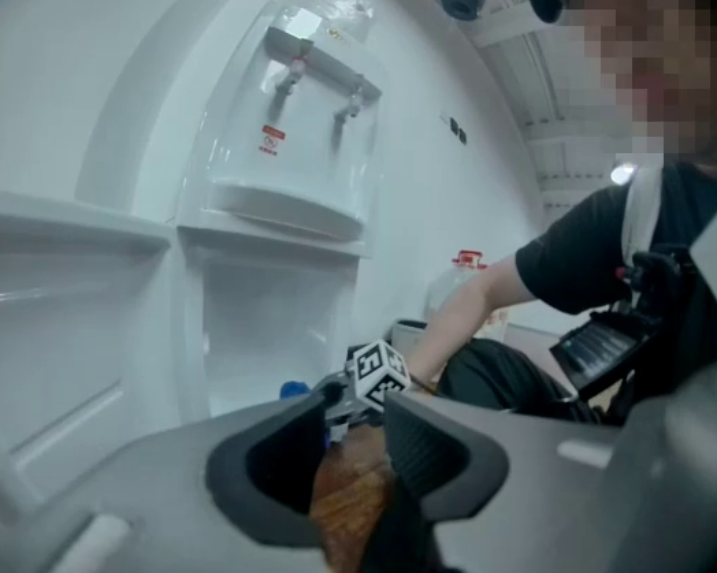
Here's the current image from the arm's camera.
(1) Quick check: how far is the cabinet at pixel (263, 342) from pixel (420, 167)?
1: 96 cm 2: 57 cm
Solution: 1
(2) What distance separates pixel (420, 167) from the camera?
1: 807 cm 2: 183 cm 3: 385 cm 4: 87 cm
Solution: 4
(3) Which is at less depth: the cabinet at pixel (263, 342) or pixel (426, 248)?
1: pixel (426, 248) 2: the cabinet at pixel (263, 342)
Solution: 2
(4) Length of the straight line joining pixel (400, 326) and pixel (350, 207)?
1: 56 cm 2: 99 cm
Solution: 1
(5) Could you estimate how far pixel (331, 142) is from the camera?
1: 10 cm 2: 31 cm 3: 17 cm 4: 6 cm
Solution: 2
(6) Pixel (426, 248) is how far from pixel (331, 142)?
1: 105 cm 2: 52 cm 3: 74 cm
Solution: 3
